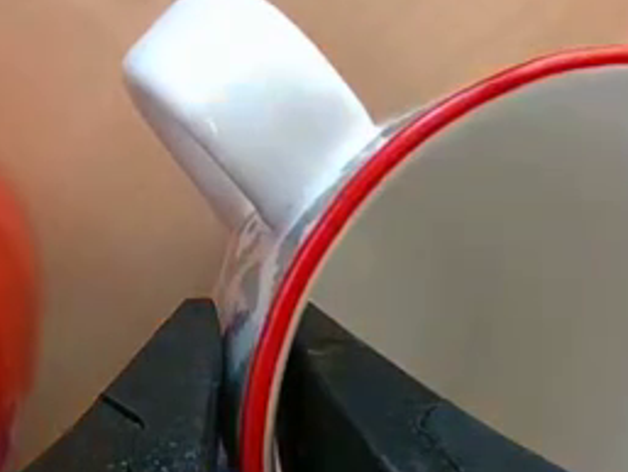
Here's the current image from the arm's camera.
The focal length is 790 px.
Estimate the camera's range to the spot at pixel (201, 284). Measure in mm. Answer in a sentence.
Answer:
The spot at pixel (201, 284) has a depth from the camera of 202 mm.
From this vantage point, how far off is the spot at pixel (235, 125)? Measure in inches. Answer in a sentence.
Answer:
The camera sees the spot at pixel (235, 125) at a depth of 4.0 in.
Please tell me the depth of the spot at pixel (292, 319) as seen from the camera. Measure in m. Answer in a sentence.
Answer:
The spot at pixel (292, 319) sits 0.086 m from the camera.
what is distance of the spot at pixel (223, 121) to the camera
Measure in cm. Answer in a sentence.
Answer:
The distance from the camera to the spot at pixel (223, 121) is 10.2 cm.
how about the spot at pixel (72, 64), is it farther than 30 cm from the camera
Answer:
nope
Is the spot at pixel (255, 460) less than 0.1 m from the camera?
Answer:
yep
